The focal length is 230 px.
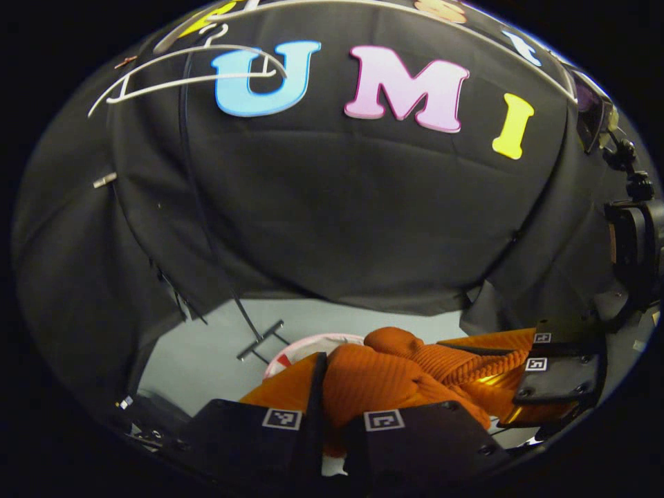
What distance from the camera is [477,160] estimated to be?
532 millimetres

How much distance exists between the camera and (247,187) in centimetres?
66.2

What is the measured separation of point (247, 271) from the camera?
98.1cm

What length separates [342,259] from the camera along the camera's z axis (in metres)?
0.883

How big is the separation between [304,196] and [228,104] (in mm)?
421

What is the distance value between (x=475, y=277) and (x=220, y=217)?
1.198 meters

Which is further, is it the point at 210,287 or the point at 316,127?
the point at 210,287

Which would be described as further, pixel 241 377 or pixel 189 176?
pixel 241 377

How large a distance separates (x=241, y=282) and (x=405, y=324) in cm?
88.0

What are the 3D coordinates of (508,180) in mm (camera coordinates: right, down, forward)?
(609, -278, 552)

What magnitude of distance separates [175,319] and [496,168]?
5.422 feet

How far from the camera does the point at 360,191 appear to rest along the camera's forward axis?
66.8 cm

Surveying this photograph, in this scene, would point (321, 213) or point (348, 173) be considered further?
point (321, 213)

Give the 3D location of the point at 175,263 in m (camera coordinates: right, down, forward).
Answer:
(-0.739, 0.072, 0.850)

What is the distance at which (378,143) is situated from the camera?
1.809 feet

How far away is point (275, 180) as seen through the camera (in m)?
0.647

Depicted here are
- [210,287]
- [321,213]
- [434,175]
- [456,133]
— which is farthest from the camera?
[210,287]

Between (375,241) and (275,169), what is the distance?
1.503ft

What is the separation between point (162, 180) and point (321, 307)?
101.6 cm

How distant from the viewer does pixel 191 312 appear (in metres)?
0.976

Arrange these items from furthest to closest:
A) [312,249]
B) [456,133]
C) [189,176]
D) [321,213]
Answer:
[312,249]
[321,213]
[456,133]
[189,176]

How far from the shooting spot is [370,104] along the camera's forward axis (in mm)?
462

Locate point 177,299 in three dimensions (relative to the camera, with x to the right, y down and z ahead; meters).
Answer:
(-0.818, 0.294, 0.931)
